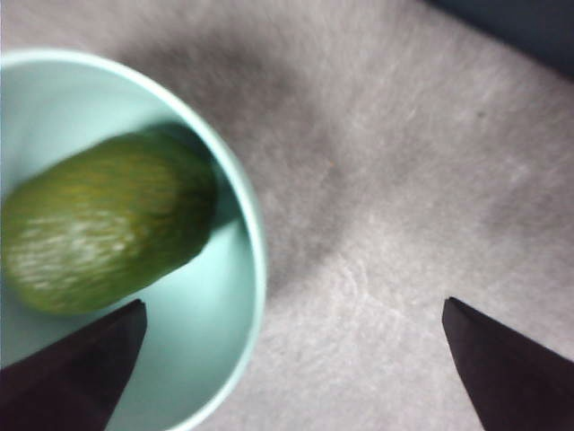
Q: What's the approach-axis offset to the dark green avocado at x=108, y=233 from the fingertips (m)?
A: Roughly 0.007 m.
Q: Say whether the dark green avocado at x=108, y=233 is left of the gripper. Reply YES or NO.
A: YES
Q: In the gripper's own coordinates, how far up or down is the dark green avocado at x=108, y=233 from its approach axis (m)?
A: It's 0.023 m up.
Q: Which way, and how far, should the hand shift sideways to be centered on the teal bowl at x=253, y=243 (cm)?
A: Best guess: 1.2 cm left.
